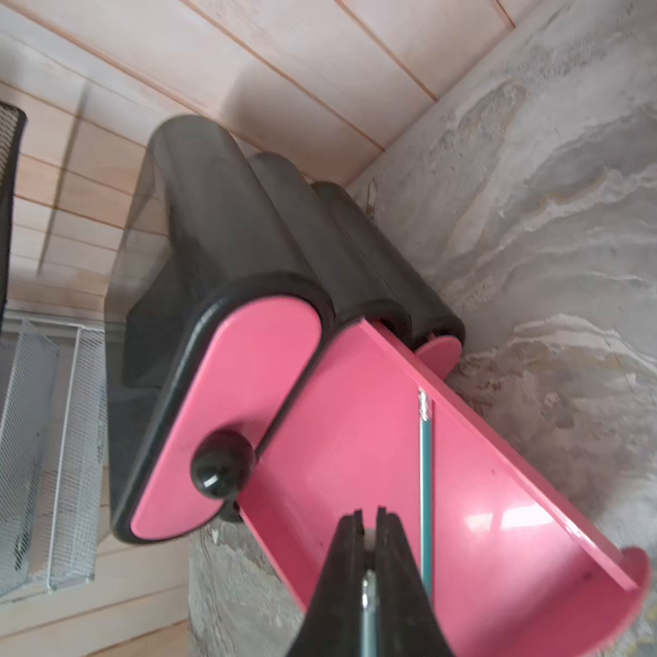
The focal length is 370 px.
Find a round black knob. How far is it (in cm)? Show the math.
Pixel: (223, 461)
Edges: (196, 451), (248, 477)
Apparent size = √((248 − 196)² + (477 − 451)²) = 58 px
Real size ≈ 2.8 cm
Distance = focal length × real size / apparent size = 370 × 2.8 / 58 = 17.9 cm
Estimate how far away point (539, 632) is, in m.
0.17
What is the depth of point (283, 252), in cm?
16.8
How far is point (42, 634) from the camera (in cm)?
49.7
